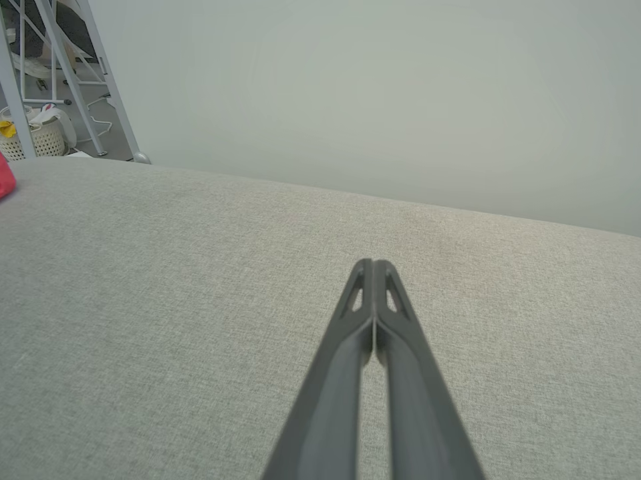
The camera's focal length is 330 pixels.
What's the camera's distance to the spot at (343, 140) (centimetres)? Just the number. 58.1
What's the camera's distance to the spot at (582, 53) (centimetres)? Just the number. 37.6
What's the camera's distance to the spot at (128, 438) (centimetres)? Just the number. 20.0
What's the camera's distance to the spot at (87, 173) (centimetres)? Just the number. 47.5
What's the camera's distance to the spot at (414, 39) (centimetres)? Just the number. 44.6
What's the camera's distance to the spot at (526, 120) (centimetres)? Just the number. 44.5
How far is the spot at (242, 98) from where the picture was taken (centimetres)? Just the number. 61.0
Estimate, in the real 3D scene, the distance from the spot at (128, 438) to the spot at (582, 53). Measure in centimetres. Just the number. 59.8
